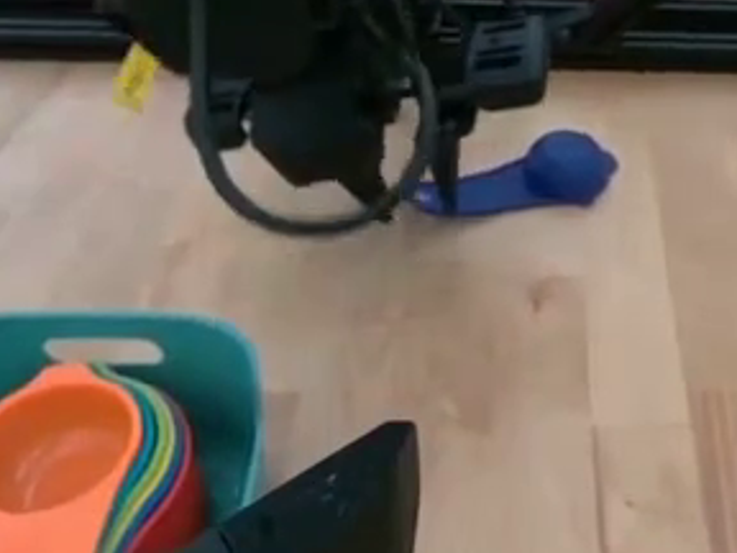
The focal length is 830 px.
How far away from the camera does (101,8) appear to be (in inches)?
25.33

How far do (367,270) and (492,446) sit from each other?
132 mm

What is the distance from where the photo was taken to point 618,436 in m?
0.371

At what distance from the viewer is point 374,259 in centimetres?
47.0

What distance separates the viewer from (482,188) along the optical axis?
492mm

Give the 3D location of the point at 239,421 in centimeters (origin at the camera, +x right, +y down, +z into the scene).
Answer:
(-5.2, 6.2, 36.7)

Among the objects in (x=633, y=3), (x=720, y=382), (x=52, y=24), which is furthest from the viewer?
(x=52, y=24)

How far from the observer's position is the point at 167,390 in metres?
0.368

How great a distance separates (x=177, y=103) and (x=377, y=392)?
0.281 m

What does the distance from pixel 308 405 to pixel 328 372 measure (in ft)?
0.068

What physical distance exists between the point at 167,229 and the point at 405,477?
1.402ft

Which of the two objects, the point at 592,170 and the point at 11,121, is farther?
the point at 11,121

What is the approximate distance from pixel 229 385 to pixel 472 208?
193mm

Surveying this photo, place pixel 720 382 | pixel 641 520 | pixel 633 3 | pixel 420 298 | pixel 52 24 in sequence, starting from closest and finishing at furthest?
pixel 641 520 < pixel 720 382 < pixel 420 298 < pixel 633 3 < pixel 52 24

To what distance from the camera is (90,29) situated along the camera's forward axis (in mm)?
633

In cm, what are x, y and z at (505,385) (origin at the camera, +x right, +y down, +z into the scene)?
(6.7, 5.3, 40.0)

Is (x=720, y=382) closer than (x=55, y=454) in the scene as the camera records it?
No

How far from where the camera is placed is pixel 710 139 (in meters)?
0.511

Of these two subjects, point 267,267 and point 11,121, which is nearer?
point 267,267

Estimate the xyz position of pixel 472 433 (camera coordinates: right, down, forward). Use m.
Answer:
(0.049, 0.074, 0.384)

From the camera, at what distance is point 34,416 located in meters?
0.342

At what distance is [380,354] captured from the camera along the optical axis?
423 mm

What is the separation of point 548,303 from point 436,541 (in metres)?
0.145
